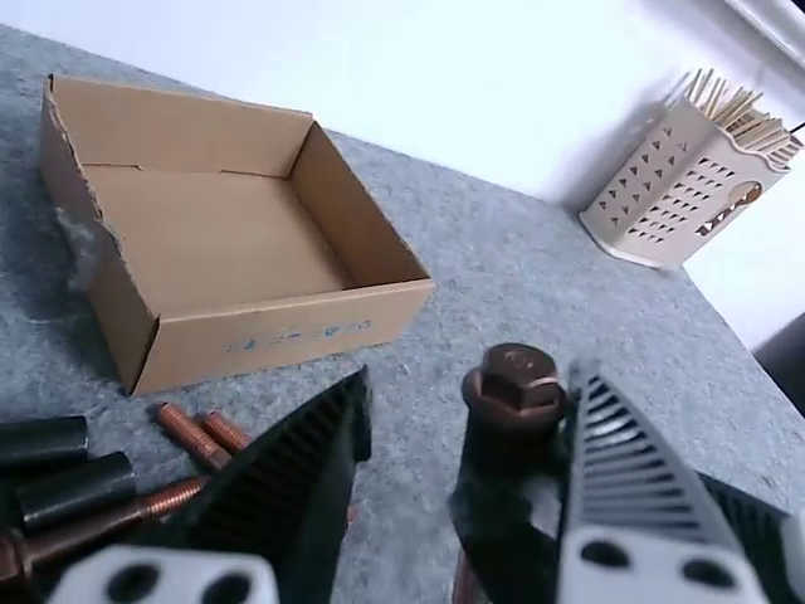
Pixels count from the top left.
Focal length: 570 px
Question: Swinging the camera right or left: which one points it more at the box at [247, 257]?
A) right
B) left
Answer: B

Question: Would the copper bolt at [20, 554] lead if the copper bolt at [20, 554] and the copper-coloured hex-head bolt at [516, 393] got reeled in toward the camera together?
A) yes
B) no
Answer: B

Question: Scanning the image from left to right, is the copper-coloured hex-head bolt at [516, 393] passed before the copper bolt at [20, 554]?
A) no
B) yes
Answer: A

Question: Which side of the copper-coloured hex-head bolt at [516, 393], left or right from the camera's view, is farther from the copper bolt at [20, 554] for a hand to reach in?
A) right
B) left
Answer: A

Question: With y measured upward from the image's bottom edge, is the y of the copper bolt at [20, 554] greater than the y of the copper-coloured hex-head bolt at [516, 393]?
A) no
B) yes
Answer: A

